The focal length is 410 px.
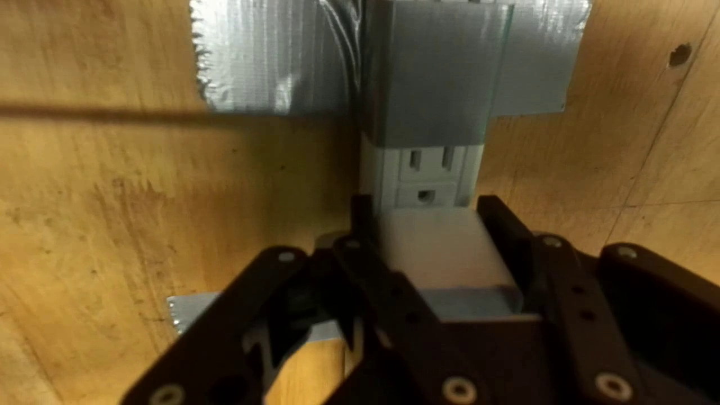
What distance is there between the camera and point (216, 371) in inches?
3.09

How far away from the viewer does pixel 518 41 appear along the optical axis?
16.8cm

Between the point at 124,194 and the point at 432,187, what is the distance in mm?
125

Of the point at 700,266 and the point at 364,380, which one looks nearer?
the point at 364,380

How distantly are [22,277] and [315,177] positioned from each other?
134mm

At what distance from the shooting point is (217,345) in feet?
0.28

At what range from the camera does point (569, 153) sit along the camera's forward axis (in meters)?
0.20

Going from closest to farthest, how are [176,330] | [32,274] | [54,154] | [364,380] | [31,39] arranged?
[364,380], [31,39], [54,154], [32,274], [176,330]

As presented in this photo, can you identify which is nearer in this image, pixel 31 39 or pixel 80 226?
pixel 31 39

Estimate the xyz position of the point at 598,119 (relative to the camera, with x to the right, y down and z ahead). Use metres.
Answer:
(0.113, -0.041, 0.196)

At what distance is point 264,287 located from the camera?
10.3 cm

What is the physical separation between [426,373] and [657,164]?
0.704 ft

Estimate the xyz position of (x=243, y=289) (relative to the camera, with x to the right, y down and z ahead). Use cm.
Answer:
(-2.9, 2.1, 10.2)

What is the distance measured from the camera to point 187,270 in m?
0.20

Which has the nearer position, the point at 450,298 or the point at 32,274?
the point at 450,298

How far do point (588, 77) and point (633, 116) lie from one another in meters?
0.04

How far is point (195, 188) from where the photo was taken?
0.17 metres

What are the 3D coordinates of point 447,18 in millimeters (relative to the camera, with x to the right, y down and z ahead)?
(27, -59, 130)

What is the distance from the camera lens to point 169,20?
14.0 cm

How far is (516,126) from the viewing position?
0.19 meters

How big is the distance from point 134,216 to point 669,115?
0.25 m

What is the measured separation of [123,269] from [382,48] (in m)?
0.15

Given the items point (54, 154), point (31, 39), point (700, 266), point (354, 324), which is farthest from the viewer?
point (700, 266)
